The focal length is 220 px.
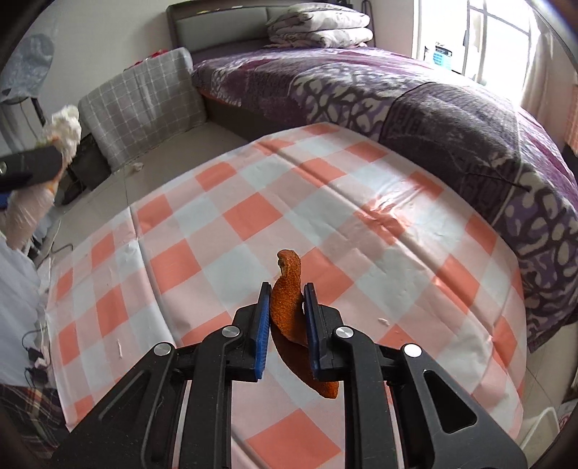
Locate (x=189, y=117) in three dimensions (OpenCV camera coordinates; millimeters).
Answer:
(-575, -687, 1065)

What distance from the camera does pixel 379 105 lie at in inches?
13.71

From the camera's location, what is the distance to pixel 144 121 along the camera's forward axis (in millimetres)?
902

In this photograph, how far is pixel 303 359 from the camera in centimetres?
8.9

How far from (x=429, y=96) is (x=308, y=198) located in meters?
0.36

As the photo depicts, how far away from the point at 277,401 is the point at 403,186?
0.980ft

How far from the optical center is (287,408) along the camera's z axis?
14.2 cm

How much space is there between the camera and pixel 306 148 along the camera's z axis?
342 mm

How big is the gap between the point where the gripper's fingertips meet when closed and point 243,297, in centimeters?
9.4

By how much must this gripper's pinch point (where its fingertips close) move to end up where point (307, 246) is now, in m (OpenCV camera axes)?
(0.018, -0.025, 0.107)

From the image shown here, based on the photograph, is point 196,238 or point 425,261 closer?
point 425,261

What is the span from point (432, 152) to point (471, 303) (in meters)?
0.26

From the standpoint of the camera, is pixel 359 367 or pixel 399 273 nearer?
pixel 359 367

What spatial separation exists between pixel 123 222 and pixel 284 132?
33.5 centimetres

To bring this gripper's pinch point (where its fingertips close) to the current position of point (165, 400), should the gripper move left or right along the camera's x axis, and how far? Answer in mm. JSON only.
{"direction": "left", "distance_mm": 38}

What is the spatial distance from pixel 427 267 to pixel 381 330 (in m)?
0.08

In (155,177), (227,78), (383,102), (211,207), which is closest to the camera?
(211,207)

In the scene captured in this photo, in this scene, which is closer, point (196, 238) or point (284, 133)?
point (196, 238)

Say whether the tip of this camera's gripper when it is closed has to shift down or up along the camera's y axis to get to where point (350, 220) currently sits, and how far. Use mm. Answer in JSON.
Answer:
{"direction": "up", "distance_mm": 53}

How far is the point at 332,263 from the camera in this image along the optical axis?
22.1 cm

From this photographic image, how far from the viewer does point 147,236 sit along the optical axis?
264 millimetres

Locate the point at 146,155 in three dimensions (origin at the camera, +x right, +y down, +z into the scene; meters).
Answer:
(-0.795, -0.448, 1.002)

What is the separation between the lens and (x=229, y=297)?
20.8 centimetres

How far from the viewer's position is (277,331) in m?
0.10

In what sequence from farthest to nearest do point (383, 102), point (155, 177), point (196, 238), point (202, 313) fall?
point (155, 177) → point (383, 102) → point (196, 238) → point (202, 313)

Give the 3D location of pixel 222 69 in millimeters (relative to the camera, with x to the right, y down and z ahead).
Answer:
(-291, -724, 740)

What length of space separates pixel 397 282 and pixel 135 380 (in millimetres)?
215
